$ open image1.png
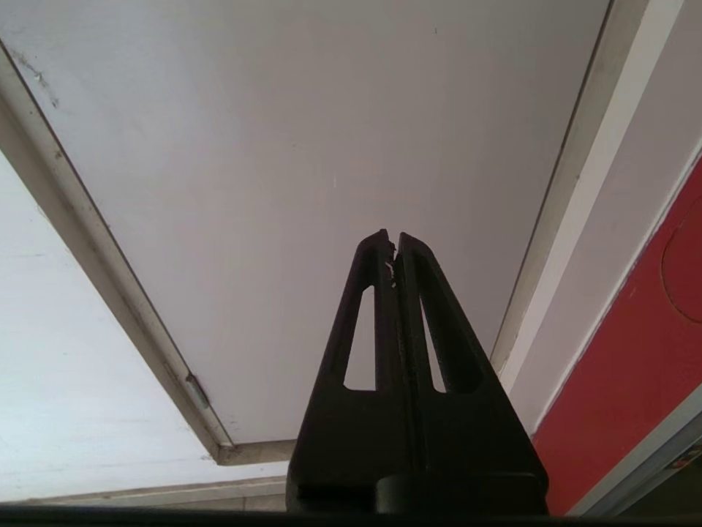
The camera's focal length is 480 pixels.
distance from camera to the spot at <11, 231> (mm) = 500
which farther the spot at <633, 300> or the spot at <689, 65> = spot at <633, 300>
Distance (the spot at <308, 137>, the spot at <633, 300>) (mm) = 459
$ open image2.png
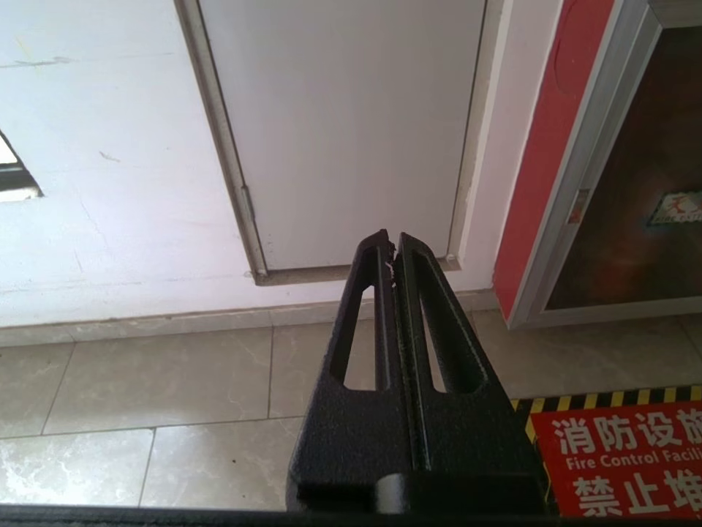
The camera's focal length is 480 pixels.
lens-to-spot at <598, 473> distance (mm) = 1127
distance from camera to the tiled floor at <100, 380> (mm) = 1379
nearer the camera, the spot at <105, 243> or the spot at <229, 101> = spot at <229, 101>
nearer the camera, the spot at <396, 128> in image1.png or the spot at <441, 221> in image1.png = spot at <396, 128> in image1.png
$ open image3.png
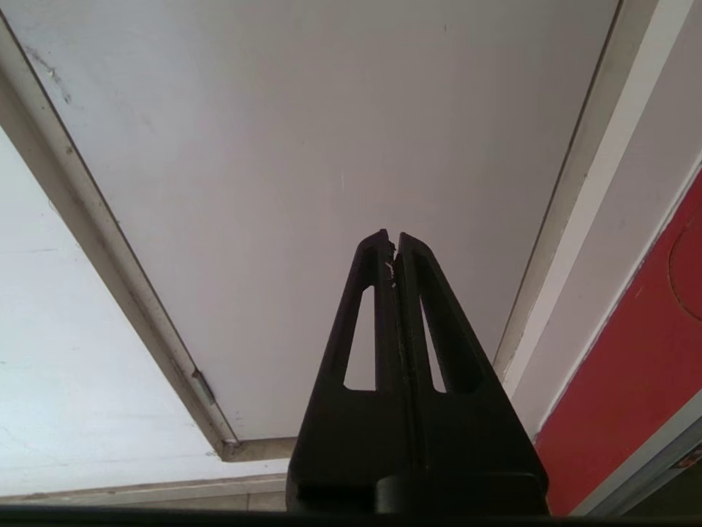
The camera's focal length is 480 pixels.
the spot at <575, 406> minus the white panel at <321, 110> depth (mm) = 346
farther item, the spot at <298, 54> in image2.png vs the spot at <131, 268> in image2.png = spot at <131, 268> in image2.png
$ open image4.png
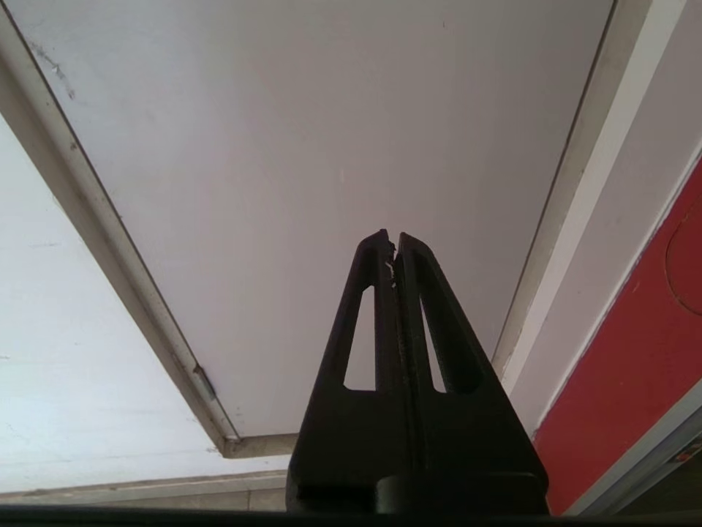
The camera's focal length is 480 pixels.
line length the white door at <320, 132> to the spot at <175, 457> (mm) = 824
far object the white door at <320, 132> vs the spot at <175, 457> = spot at <175, 457>
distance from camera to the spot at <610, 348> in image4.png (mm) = 685
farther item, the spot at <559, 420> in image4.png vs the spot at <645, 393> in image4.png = spot at <559, 420> in image4.png
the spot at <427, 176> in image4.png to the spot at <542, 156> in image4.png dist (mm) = 129
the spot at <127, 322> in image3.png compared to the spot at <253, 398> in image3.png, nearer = spot at <127, 322> in image3.png
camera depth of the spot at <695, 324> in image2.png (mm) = 1368
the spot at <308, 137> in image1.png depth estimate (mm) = 477
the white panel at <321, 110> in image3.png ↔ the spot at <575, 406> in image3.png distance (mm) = 665
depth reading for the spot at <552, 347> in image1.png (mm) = 741
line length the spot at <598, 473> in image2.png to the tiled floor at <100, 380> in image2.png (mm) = 1356
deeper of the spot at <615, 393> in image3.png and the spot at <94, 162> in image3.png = spot at <615, 393> in image3.png
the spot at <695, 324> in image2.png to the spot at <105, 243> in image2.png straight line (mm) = 1645
